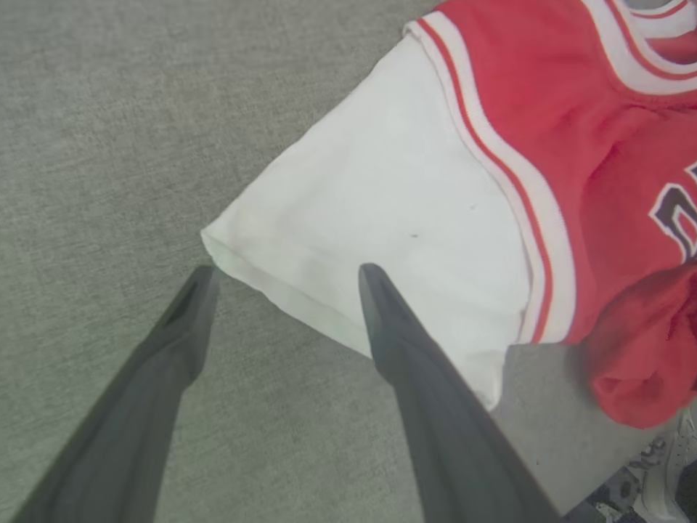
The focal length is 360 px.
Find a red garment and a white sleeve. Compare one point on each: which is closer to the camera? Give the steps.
Red garment: pixel (609, 106), depth ≈ 16.9 cm
White sleeve: pixel (377, 193), depth ≈ 14.7 cm
Depths: 14.7 < 16.9
Answer: white sleeve
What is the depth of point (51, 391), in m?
0.117
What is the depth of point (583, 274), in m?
0.150
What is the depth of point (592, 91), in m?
0.166
